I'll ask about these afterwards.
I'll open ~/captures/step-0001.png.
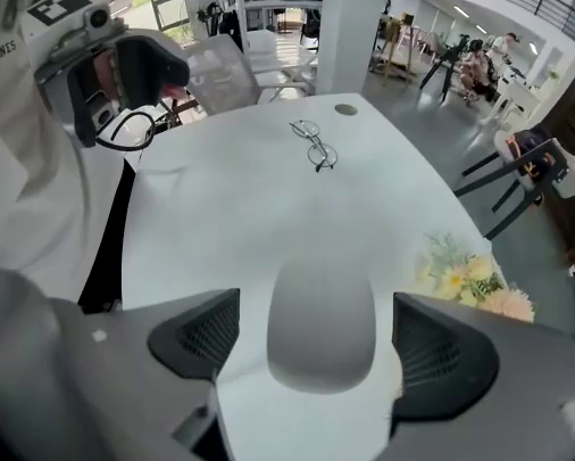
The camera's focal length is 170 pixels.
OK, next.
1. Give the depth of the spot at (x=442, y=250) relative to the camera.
around 0.198m
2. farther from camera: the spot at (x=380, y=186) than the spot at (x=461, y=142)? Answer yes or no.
no
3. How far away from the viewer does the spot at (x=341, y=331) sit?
around 0.184m
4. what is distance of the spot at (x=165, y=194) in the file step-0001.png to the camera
around 0.276m
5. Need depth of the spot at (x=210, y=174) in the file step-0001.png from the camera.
around 0.283m
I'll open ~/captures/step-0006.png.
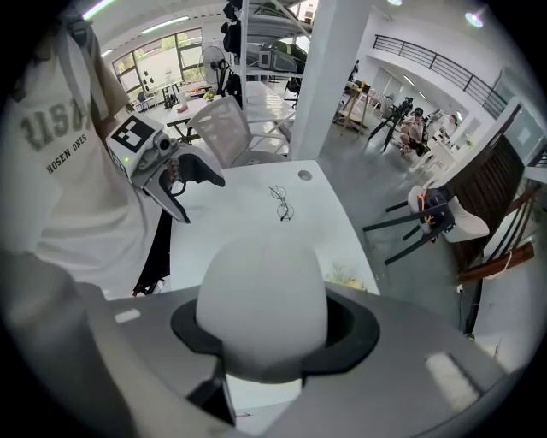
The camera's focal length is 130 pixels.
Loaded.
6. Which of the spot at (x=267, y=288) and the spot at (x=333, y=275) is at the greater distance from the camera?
the spot at (x=333, y=275)
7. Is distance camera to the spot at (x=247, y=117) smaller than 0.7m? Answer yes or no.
no
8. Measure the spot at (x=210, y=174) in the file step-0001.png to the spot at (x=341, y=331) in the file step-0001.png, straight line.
around 0.308m
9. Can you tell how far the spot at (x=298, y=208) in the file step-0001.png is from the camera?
around 0.247m
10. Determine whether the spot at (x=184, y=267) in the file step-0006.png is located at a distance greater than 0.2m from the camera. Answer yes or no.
yes
